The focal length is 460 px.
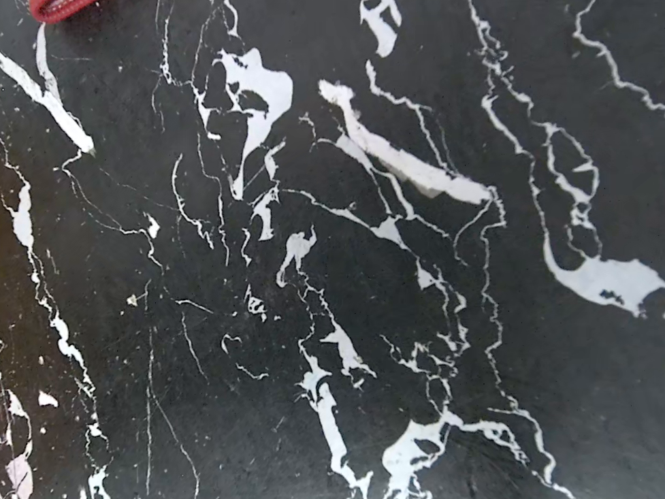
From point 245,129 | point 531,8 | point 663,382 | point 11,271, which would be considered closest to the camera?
point 663,382

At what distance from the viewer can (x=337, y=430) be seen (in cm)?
16.0

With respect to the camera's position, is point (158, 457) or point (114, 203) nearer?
point (158, 457)

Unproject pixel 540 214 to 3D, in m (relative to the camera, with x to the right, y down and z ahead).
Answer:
(0.067, -0.010, 0.154)

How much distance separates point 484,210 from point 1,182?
219 millimetres

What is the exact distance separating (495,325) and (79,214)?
0.18 m

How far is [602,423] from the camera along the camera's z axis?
14.1 centimetres

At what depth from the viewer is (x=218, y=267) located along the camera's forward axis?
180 millimetres

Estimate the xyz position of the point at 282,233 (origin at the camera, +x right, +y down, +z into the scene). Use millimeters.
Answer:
(-20, -5, 175)

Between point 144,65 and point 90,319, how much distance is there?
4.17 inches

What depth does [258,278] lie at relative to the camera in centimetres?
17.6

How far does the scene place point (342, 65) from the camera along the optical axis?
17.8cm

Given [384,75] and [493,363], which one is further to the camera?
[384,75]

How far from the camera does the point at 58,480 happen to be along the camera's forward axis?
0.19 meters

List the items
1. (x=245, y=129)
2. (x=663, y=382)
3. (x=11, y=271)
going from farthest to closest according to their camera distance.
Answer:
(x=11, y=271), (x=245, y=129), (x=663, y=382)

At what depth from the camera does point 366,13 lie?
178 millimetres

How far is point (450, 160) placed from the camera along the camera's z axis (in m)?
0.16

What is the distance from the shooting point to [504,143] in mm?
159

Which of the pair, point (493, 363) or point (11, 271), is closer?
point (493, 363)

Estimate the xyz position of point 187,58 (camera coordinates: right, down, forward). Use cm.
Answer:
(-6.2, -7.4, 19.6)

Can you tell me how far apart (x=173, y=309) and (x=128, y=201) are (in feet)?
0.16

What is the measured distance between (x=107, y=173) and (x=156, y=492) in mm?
128

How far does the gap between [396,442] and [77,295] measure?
147mm
